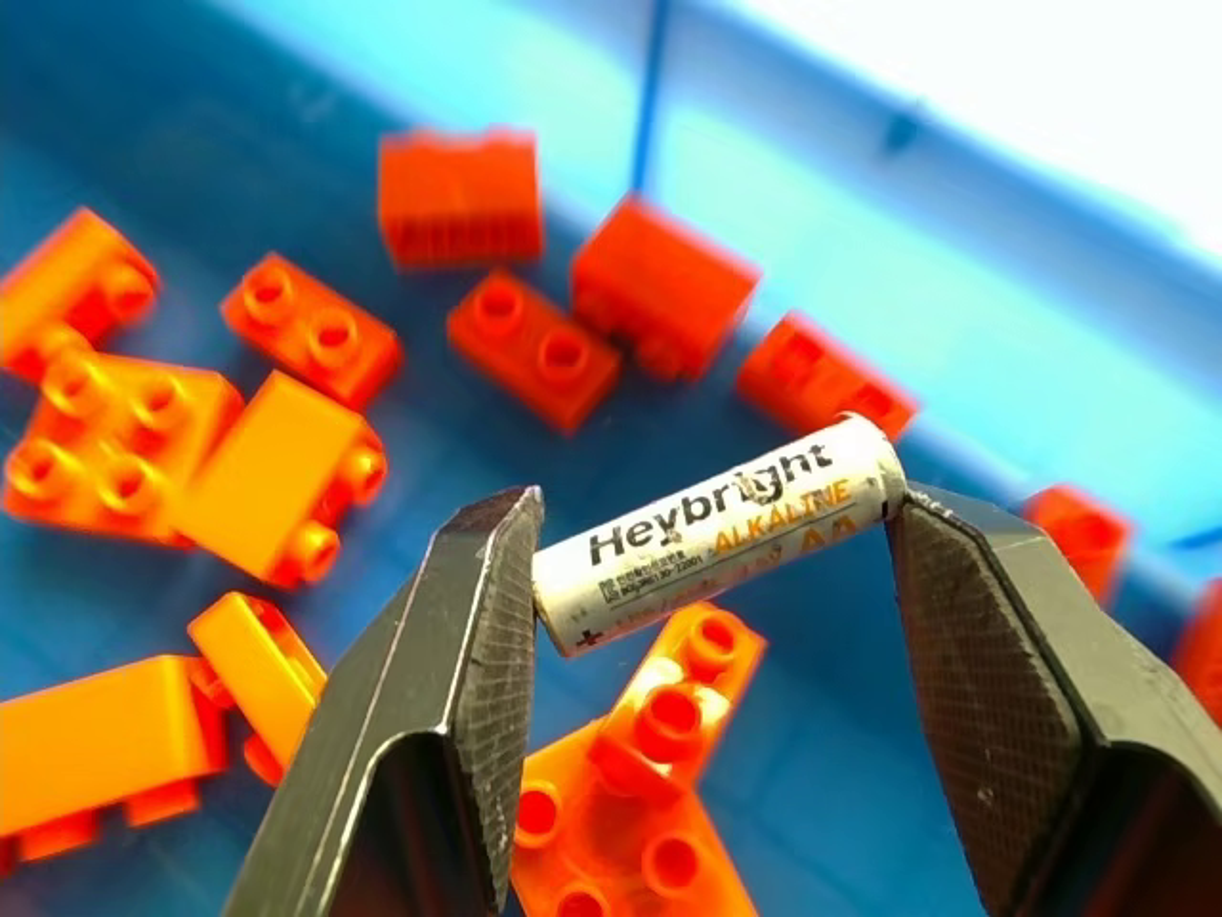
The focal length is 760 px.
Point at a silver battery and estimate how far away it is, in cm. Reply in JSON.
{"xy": [718, 535], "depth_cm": 9.3}
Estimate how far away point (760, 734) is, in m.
0.13
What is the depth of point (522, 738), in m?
0.08
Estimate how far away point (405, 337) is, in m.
0.15
